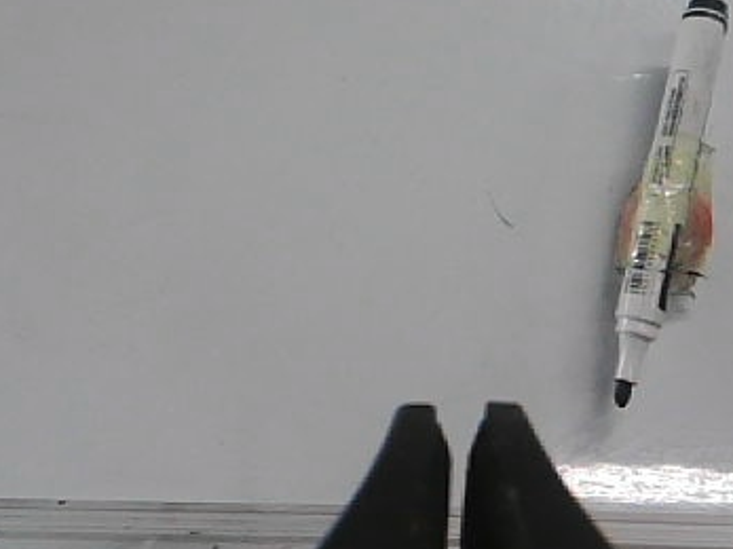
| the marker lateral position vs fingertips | right by 7.3 cm |
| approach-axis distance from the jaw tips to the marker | 21.6 cm |
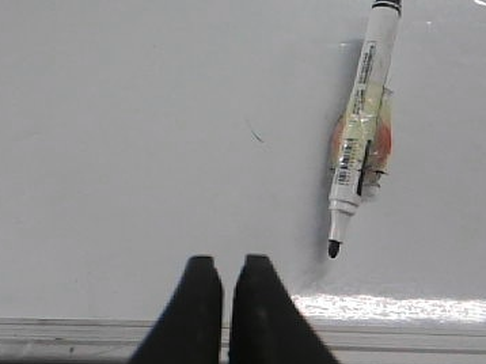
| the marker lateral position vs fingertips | right by 7.3 cm |
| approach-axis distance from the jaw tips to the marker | 21.8 cm |
